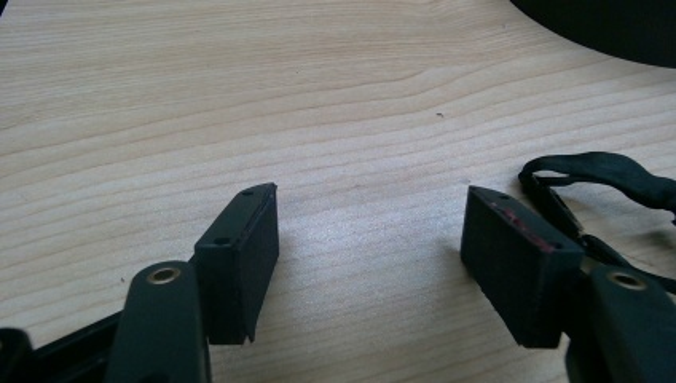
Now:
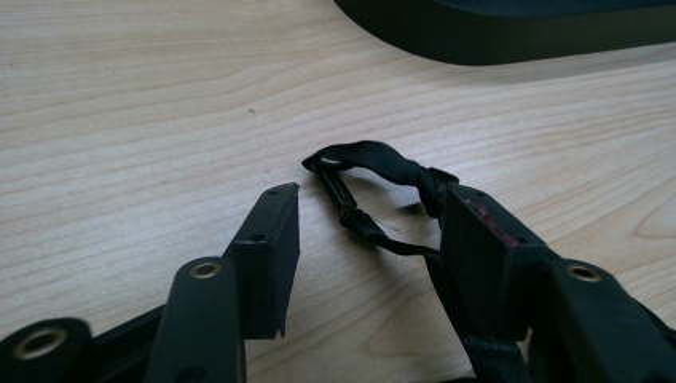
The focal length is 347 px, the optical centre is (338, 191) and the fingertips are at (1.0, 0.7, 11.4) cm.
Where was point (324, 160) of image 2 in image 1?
[541, 172]
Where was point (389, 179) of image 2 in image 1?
[634, 198]
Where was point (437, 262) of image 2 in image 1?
out of view
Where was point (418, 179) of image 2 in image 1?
[671, 200]
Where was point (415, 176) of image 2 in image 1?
[668, 195]
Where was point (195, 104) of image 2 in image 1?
[379, 105]
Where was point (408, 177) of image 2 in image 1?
[660, 197]
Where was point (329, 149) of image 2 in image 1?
[546, 159]
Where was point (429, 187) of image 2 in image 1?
out of view
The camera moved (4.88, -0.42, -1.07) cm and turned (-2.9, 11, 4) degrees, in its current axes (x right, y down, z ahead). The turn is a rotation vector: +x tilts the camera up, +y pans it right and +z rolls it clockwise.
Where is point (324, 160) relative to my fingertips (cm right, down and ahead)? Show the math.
Match in image 1: (541, 172)
Lens distortion: small
Without the rotation = (541, 172) rotated by (2.9, -11, -4) degrees = (458, 146)
Disparity in x = 458 - 324 = 134 px
Pixels from centre = 458 - 338 = 120 px
Depth = (focal length * move right - pixels from centre * move ahead) / disparity = (347 * 4.88 - 120 * (-1.07)) / 134 = (1693.36 - (-128.4)) / 134 = 1821.76 / 134 = 13.6 cm
Right of the camera = (x - centre x) * depth / focal length = (324 - 338) * 13.6 / 347 = -0.5 cm
Down from the camera = (y - centre y) * depth / focal length = (160 - 191) * 13.6 / 347 = -1.2 cm
From the fingertips = (right, down, depth) - fingertips = (-0.5, -1.2, 13.6) - (1.0, 0.7, 11.4) = (-1.5, -1.9, 2.2) cm
Between the fingers? no
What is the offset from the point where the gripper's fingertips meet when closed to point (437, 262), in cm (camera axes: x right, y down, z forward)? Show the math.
Match in image 1: out of view, so can't triangulate
Estimated depth ~ 10.7 cm
Right of the camera = (x - centre x) * depth / focal length = (437 - 338) * 10.7 / 347 = 3.1 cm
Down from the camera = (y - centre y) * depth / focal length = (262 - 191) * 10.7 / 347 = 2.2 cm
From the fingertips = (right, down, depth) - fingertips = (3.1, 2.2, 10.7) - (1.0, 0.7, 11.4) = (2.1, 1.5, -0.7) cm
Between the fingers? maybe
